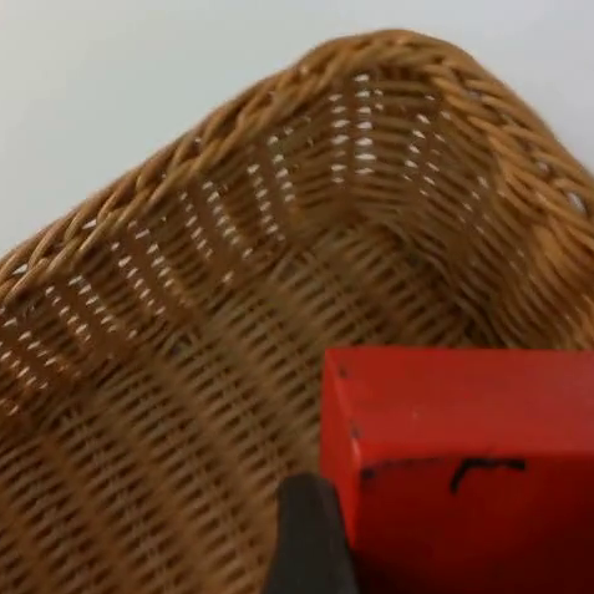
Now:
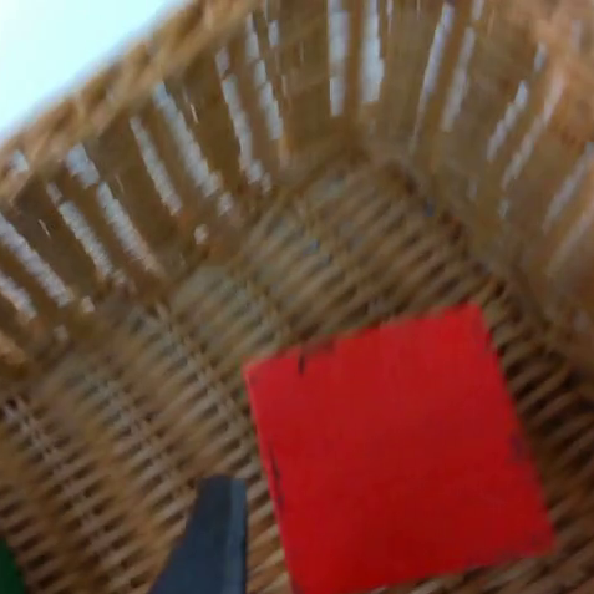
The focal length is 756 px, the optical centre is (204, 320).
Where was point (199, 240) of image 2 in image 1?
[226, 283]
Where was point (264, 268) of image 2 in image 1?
[279, 305]
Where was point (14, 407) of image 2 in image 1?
[69, 417]
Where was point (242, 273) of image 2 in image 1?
[260, 309]
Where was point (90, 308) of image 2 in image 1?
[133, 333]
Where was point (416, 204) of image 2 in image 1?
[402, 257]
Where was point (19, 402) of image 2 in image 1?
[73, 413]
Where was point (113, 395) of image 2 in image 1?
[153, 407]
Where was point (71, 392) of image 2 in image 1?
[119, 404]
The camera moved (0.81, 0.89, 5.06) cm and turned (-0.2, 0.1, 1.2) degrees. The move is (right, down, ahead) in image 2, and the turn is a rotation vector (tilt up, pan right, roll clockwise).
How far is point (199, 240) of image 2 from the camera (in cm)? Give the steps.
In image 1: (226, 283)
Lens distortion: small
With the camera's turn undone = (226, 283) rotated by (0.2, -0.1, -1.2) degrees = (224, 280)
Parallax in y = 280 - 240 = 40 px
Pixels from centre = 280 - 320 = -40 px
Depth = (focal length * move down - pixels from centre * move ahead) / parallax = (756 * 0.89 - (-40) * 5.06) / 40 = (672.84 - (-202.4)) / 40 = 875.24 / 40 = 21.9 cm
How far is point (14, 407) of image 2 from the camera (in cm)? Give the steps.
In image 1: (69, 417)
Lens distortion: small
With the camera's turn undone = (69, 417) rotated by (0.2, -0.1, -1.2) degrees = (70, 417)
Parallax in x = 70 - 14 = 56 px
Pixels from centre = 70 - 204 = -134 px
Depth = (focal length * move right - pixels from centre * move ahead) / parallax = (756 * 0.81 - (-134) * 5.06) / 56 = (612.36 - (-678.04)) / 56 = 1290.4 / 56 = 23.0 cm
